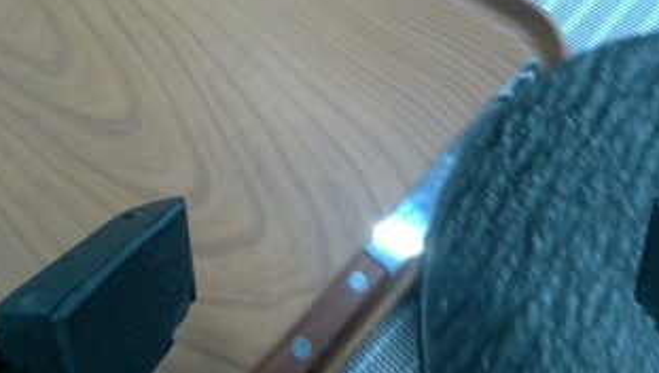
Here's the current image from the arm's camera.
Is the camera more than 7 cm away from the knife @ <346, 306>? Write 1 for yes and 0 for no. 1
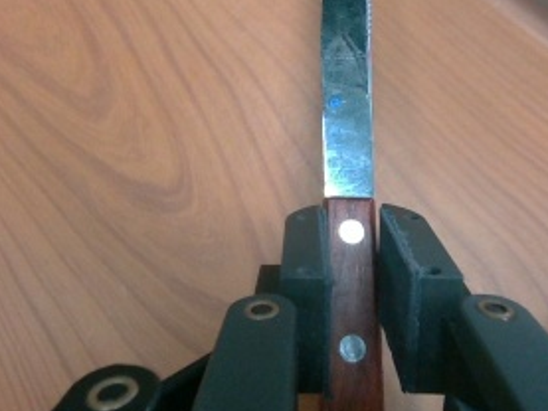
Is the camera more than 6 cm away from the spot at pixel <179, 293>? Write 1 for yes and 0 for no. 1
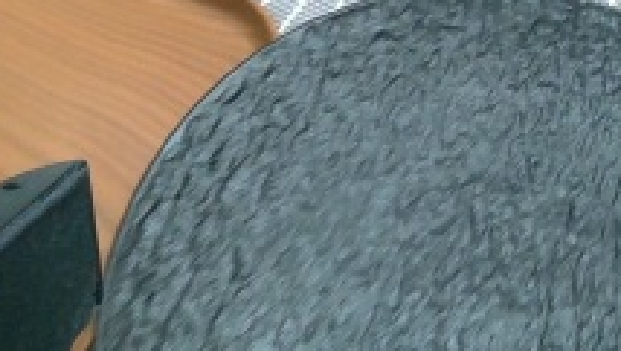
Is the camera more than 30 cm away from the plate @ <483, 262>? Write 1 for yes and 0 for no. 0
